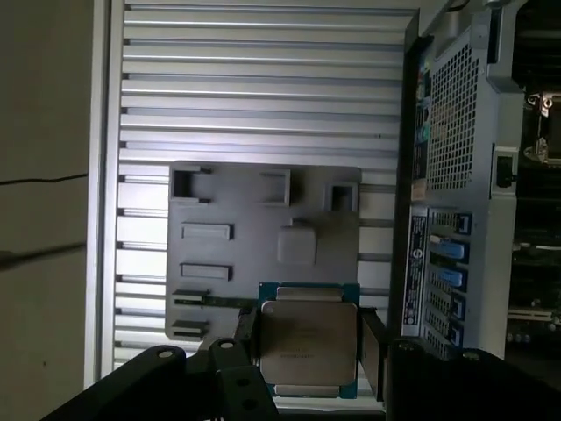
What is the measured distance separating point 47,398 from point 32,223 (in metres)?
0.67

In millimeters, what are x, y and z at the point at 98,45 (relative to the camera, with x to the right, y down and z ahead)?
(-214, -198, 401)

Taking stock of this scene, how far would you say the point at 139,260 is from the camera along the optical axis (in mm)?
410

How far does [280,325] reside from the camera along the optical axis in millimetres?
155

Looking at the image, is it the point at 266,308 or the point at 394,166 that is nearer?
the point at 266,308

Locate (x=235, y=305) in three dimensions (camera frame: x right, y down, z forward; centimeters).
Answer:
(-5.2, 10.2, 39.0)

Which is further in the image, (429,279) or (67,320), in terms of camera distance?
(67,320)

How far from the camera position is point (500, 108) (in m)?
0.22

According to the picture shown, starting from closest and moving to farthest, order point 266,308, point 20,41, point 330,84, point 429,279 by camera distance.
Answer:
1. point 266,308
2. point 429,279
3. point 330,84
4. point 20,41

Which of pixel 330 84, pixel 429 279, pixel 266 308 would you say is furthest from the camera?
pixel 330 84

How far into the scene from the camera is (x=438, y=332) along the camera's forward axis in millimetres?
327

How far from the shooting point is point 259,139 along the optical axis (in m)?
0.40

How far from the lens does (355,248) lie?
391mm

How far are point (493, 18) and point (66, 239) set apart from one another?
140.3cm

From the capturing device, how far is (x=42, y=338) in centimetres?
128.5

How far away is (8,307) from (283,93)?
1.44 m

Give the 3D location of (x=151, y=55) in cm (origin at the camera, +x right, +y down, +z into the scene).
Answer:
(-15.1, -18.5, 40.0)

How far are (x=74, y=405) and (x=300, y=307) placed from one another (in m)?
0.09

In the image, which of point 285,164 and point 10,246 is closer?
point 285,164

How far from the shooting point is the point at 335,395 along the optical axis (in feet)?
0.51

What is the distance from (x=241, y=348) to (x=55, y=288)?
4.715ft

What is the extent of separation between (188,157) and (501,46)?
0.31 metres

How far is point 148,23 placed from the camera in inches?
15.71
